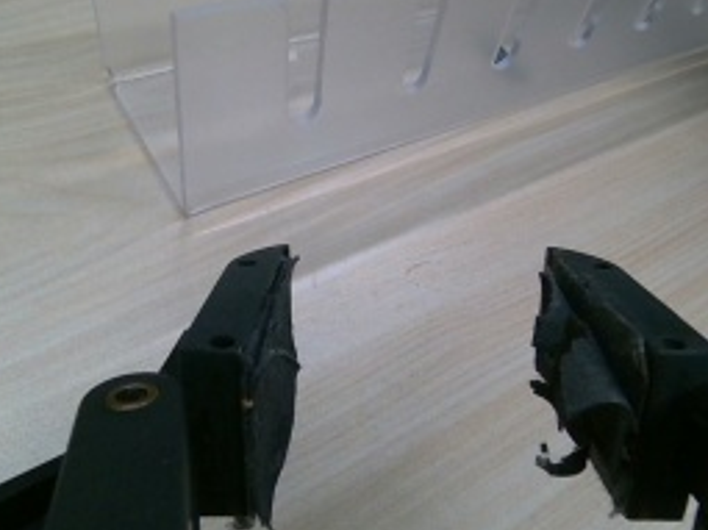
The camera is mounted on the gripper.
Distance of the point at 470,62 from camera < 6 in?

No.

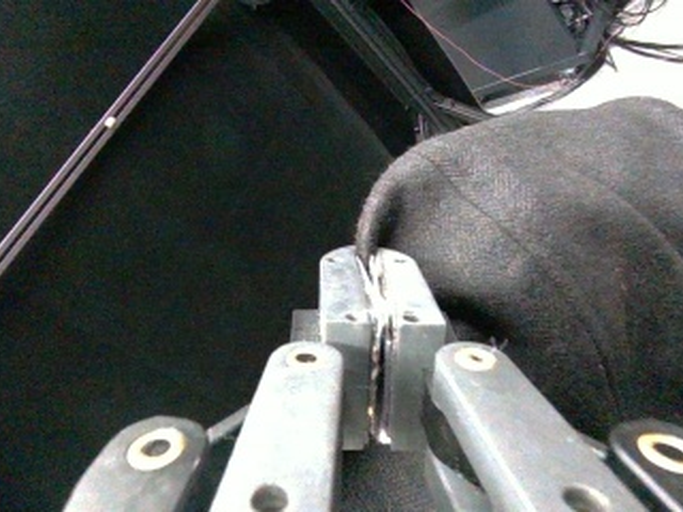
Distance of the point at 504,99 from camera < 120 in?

Yes.

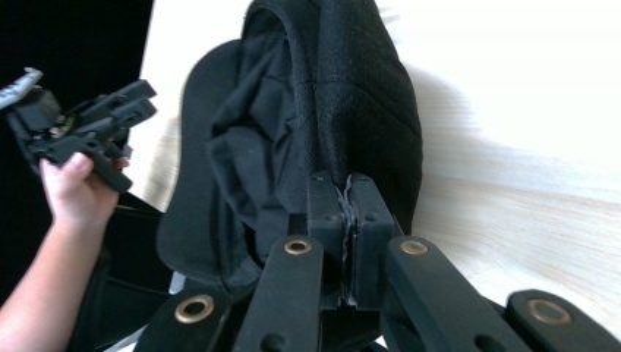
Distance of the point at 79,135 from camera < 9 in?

No.

